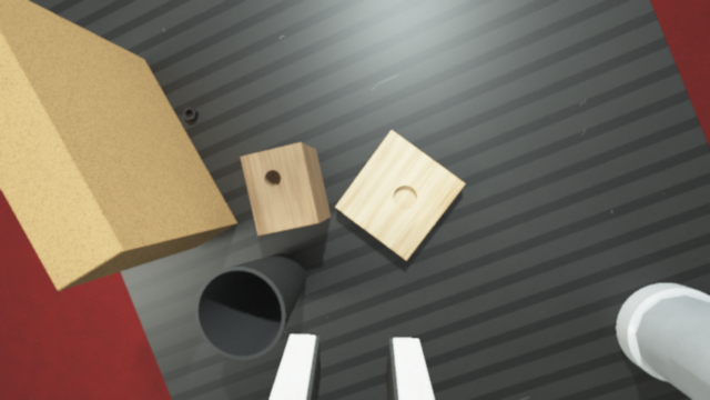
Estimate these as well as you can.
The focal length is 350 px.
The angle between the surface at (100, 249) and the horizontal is 0 degrees.
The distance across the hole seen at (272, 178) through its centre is 15 mm.
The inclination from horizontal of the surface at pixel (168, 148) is 90 degrees.
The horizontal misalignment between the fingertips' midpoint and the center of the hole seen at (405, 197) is 53 mm.
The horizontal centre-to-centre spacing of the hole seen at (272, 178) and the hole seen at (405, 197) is 121 mm.
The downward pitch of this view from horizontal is 83 degrees.
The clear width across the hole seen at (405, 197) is 24 mm.
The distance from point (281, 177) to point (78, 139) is 144 mm.
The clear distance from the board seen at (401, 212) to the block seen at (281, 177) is 10 mm.
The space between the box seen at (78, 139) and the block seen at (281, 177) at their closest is 45 mm.
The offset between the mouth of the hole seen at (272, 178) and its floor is 16 mm.
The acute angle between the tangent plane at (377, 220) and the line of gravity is 90 degrees.
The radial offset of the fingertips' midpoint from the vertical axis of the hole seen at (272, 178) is 114 mm.
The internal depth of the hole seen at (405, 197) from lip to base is 6 mm.
